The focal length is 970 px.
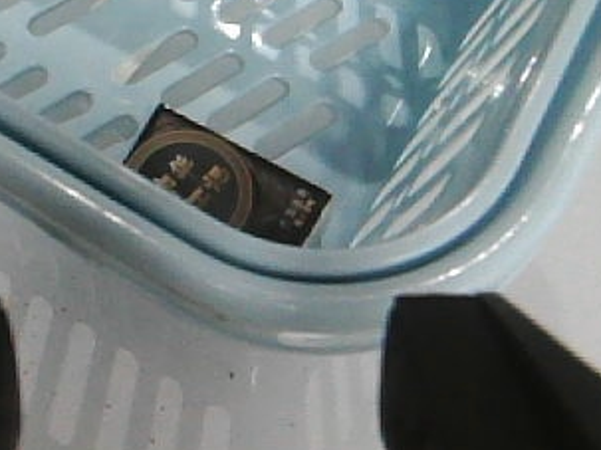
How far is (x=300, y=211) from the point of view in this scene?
357 millimetres

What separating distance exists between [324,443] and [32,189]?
0.20 metres

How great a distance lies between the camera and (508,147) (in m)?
0.20

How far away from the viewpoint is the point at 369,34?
0.41 metres

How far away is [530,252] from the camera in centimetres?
19.8

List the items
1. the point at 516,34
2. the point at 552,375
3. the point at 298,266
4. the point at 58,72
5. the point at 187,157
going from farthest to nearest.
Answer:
the point at 58,72, the point at 187,157, the point at 516,34, the point at 298,266, the point at 552,375

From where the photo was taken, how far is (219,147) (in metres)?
0.36

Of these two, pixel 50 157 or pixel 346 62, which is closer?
pixel 50 157

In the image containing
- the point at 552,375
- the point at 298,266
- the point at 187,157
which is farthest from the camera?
the point at 187,157

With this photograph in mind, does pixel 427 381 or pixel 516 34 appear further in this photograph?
pixel 516 34

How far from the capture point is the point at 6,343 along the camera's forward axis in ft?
0.35

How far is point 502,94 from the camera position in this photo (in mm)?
226

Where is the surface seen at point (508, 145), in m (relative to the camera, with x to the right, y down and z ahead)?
(0.041, -0.016, 0.203)

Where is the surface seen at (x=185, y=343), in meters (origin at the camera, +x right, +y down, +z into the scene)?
(-0.043, 0.044, 0.370)

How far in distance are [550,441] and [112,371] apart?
0.942 feet

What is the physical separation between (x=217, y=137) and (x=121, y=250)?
0.577 feet

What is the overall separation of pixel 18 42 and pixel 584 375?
0.34m

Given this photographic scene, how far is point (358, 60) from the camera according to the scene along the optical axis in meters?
0.41

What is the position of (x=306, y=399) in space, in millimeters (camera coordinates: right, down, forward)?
(1, 63, 370)

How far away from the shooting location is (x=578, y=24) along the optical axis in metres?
0.21

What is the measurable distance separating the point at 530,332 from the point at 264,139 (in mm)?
289

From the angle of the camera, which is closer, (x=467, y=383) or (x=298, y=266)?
(x=467, y=383)

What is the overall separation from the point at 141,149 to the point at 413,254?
0.18m
